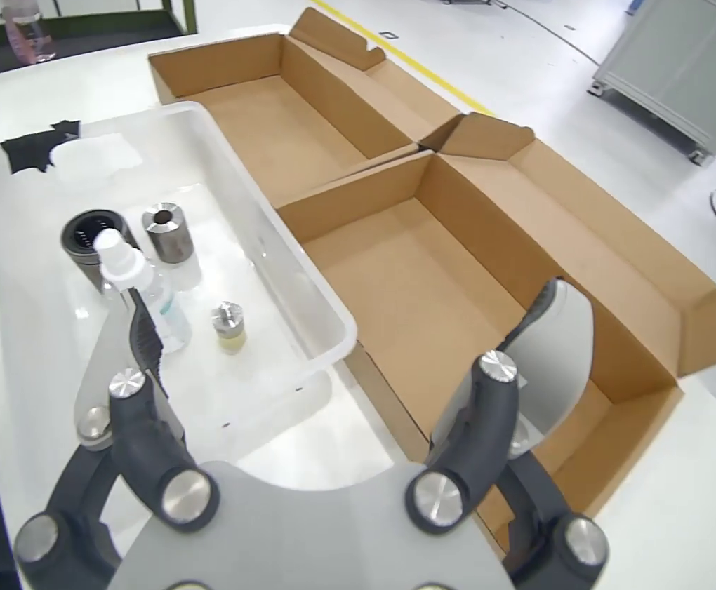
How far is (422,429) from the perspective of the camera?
296 mm

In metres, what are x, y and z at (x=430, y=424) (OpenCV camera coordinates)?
(0.059, 0.109, 0.299)

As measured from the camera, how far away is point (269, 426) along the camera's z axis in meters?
0.274

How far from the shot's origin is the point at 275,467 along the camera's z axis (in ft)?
0.854

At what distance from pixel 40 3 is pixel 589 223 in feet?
7.340

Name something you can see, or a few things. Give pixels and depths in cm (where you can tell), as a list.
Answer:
- green cart [57,32]: 77.5 cm
- black ringed cylinder [86,239]: 26.3 cm
- clear plastic tray [282,239]
- small white-capped spray bottle [132,276]: 19.1 cm
- grey metal cylinder [168,233]: 28.8 cm
- small metal fitting [228,324]: 26.3 cm

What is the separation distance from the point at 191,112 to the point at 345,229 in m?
0.202

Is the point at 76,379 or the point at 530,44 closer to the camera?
the point at 76,379

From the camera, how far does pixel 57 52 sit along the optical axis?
2.452 feet

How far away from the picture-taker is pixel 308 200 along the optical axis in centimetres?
31.8

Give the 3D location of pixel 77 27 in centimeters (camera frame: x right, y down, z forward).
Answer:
(-82.2, -78.5, 79.4)

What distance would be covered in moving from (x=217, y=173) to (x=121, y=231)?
120 millimetres

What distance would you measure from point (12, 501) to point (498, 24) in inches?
149.42

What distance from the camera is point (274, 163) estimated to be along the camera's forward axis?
0.417 meters

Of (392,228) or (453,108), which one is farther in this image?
(453,108)

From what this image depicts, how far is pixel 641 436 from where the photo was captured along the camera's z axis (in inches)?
10.25

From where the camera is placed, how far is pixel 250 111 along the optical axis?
0.462 metres

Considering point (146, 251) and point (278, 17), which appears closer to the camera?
point (146, 251)
